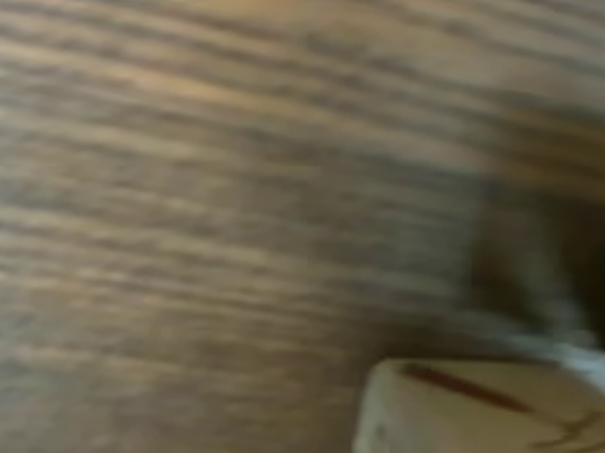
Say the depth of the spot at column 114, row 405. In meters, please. approx. 0.101 meters
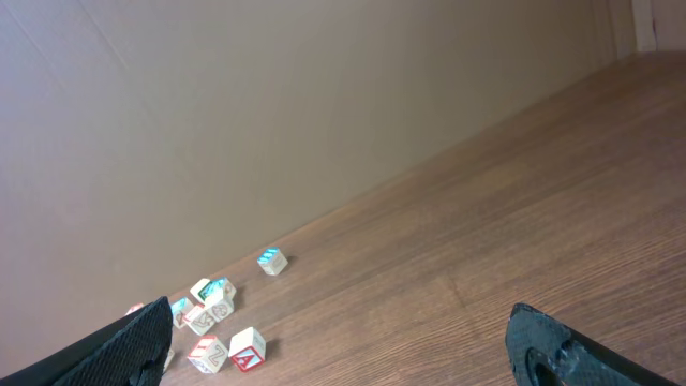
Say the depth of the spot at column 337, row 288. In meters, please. approx. 0.436 meters
